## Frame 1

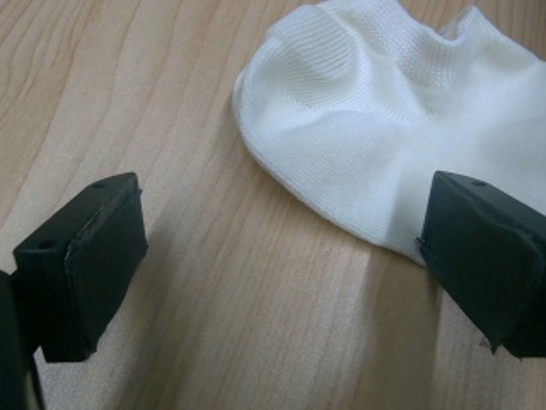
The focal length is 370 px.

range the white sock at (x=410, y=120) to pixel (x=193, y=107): 0.067 meters.
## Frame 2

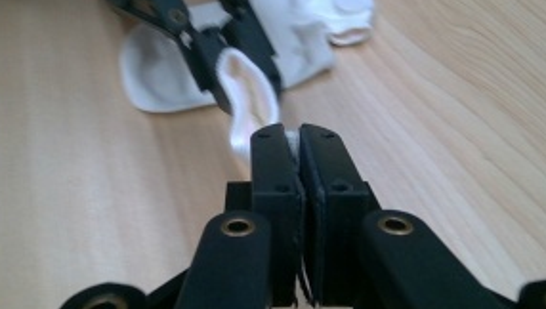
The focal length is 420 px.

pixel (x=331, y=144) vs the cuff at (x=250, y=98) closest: Pixel (x=331, y=144).
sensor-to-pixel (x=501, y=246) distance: 0.187 meters.
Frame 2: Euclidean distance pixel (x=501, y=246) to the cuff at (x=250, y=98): 0.128 meters.
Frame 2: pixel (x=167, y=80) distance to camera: 0.230 meters.
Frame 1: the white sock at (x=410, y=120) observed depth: 0.104 meters.
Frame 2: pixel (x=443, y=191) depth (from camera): 0.199 meters.
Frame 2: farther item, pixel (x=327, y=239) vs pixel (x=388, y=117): Pixel (x=388, y=117).
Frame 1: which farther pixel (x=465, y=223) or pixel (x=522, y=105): Pixel (x=522, y=105).
